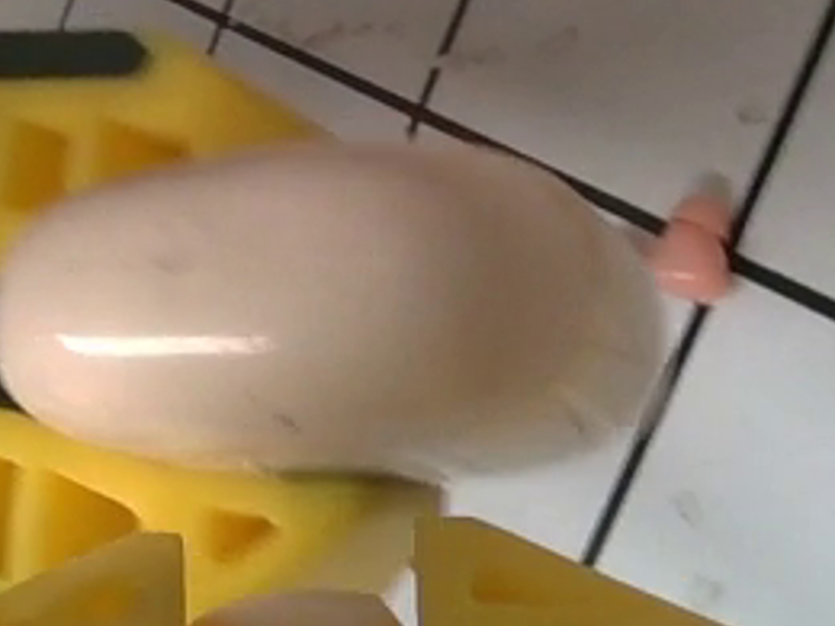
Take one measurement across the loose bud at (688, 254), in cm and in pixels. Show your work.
Real size ~ 2.4 cm
Edges: (688, 191), (688, 300)
Size in pixels = 300 - 191 = 109 px
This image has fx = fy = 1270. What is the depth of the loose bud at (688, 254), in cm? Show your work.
Distance from the camera = focal length * real size / size in pixels = 1270 * 2.4 / 109 = 28.0 cm
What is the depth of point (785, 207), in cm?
25.9
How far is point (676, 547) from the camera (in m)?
0.260
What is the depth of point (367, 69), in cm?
36.1
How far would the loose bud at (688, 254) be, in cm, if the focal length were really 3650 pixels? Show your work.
Distance from the camera = focal length * real size / size in pixels = 3650 * 2.4 / 109 = 80.4 cm
